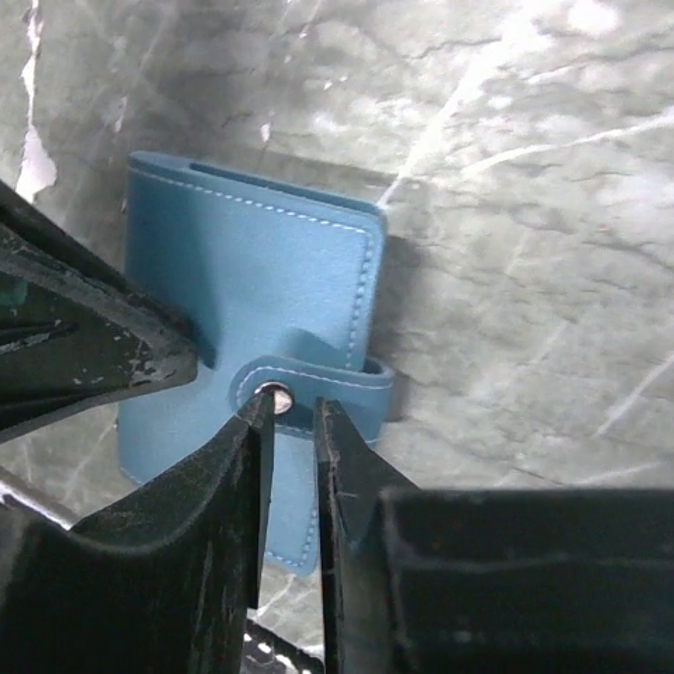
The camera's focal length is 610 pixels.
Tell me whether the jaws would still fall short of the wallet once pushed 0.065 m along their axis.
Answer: no
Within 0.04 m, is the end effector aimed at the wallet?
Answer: yes
